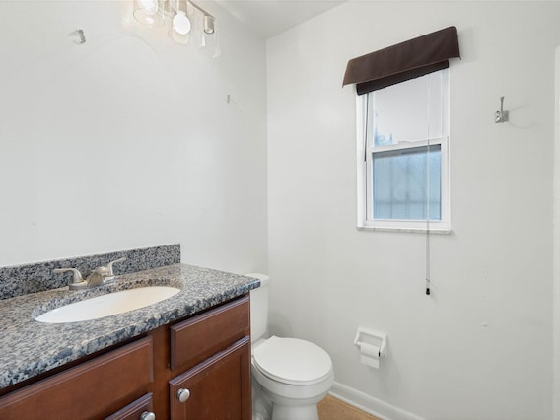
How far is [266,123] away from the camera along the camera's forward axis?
210cm

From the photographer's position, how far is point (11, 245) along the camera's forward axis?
39.1 inches

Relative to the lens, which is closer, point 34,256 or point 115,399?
point 115,399

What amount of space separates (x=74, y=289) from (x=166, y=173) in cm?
67

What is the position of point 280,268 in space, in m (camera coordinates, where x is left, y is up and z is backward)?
(0.00, -0.45, -2.08)

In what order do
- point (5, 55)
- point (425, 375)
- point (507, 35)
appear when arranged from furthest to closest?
point (425, 375) > point (507, 35) > point (5, 55)

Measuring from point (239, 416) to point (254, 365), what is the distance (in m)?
0.39

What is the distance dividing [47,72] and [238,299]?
45.5 inches

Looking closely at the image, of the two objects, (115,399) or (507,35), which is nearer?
(115,399)

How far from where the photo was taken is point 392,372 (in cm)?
160

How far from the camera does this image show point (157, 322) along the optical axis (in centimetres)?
77

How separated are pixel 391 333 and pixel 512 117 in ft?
4.20

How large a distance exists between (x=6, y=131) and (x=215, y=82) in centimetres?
106

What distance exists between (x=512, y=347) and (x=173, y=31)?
91.1 inches

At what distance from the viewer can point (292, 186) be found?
1997mm

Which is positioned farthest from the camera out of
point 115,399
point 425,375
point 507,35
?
point 425,375

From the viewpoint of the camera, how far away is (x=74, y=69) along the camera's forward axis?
44.6 inches

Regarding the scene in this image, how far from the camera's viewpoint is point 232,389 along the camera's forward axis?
1034 millimetres

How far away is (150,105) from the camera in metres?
1.39

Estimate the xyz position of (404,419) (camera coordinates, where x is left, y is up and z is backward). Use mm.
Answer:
(-714, -1199, -1546)

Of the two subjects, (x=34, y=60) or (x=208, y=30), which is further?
(x=208, y=30)

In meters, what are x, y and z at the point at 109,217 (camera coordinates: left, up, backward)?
(0.78, -0.03, -1.25)

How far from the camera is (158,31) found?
1.42 meters
